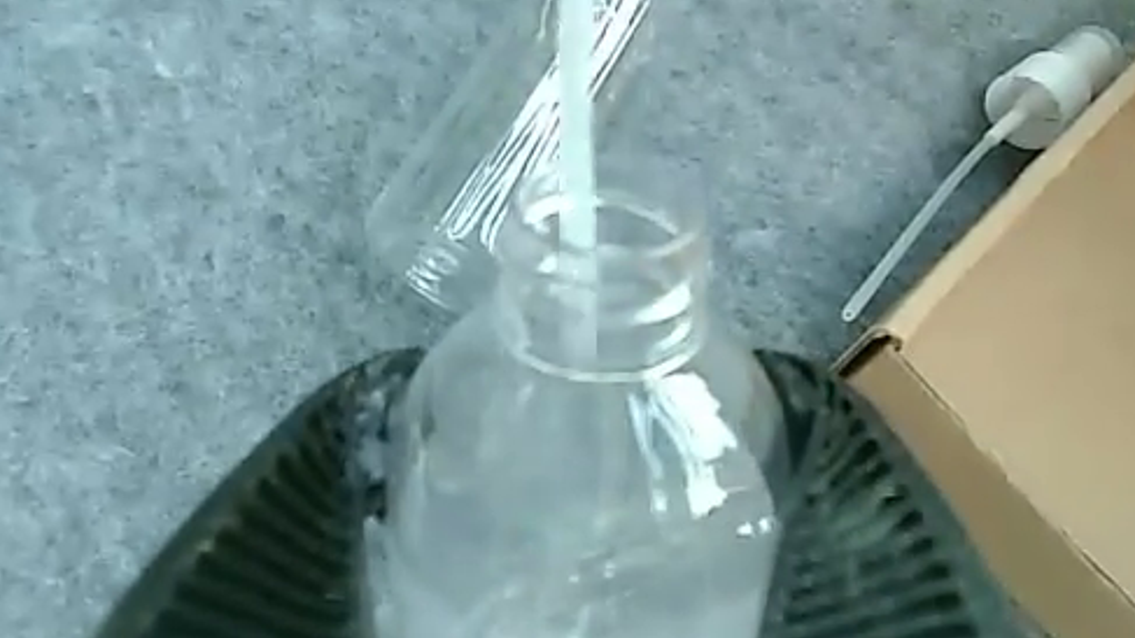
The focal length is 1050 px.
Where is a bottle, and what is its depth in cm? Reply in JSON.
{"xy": [579, 539], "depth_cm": 10.2}
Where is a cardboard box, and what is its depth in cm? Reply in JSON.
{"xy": [1112, 373], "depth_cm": 26.8}
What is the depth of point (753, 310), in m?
0.264
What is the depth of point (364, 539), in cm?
9.8
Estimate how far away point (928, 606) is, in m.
0.085
